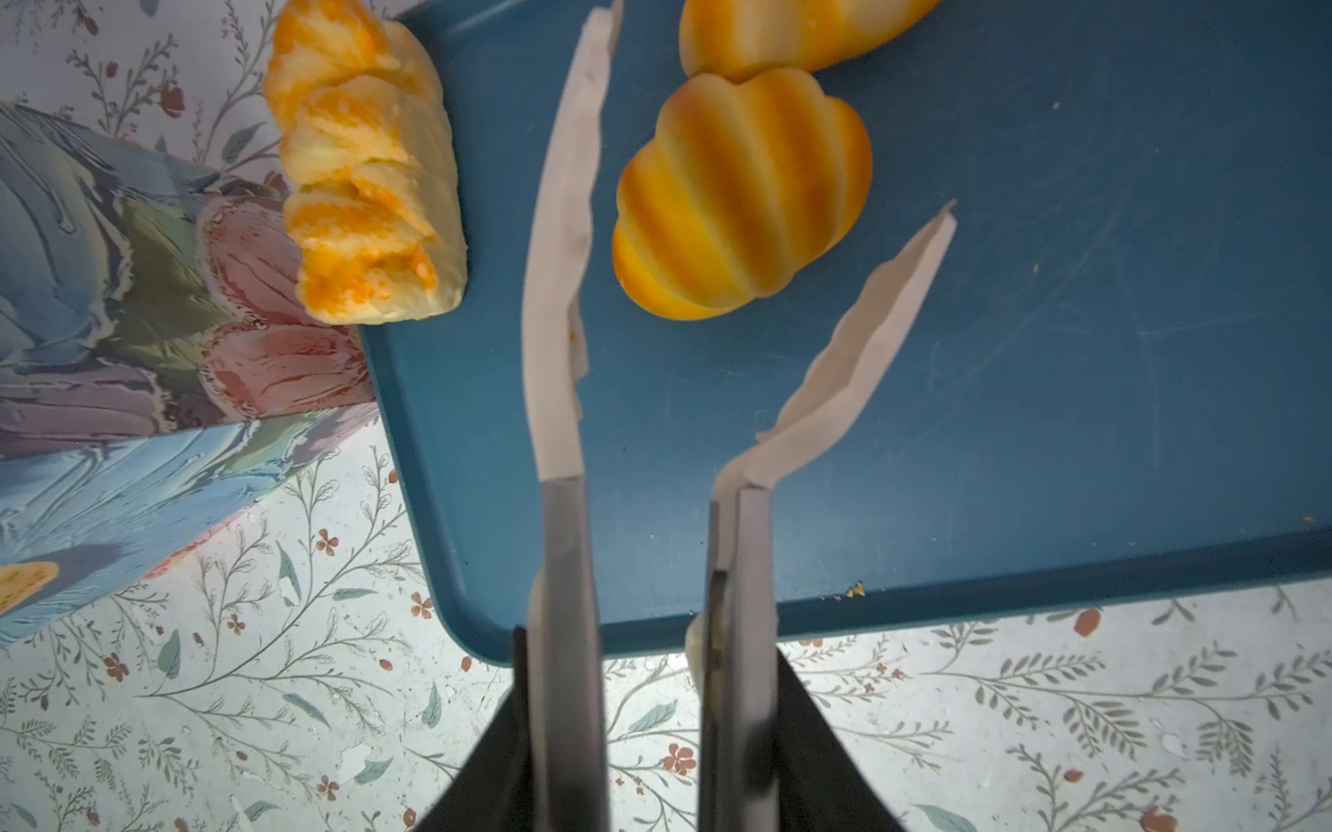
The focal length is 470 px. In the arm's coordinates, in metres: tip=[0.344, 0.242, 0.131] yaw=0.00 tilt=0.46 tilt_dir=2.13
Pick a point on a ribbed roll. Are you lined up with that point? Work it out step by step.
Ribbed roll: pixel (743, 195)
Spot straight below the gripper: (656, 670)
Offset right in the picture ≈ 0.012 m
Offset up in the picture ≈ 0.104 m
Picture right, in the arm's axes = (cos(yaw), sin(yaw)) = (cos(0.00), sin(0.00)) = (1.000, 0.000)
Picture up, in the arm's axes = (-sin(yaw), cos(yaw)) = (0.000, 1.000)
Move = offset right × picture right + offset up × picture up = 0.012 × (1.000, 0.000) + 0.104 × (0.000, 1.000) = (0.012, 0.104) m
Target = tip + move = (0.344, 0.242) + (0.012, 0.104) = (0.356, 0.346) m
Length of the move = √(0.012² + 0.104²) = 0.105 m
Lined up (within 0.02 m)? 0.105 ≥ 0.02, so no
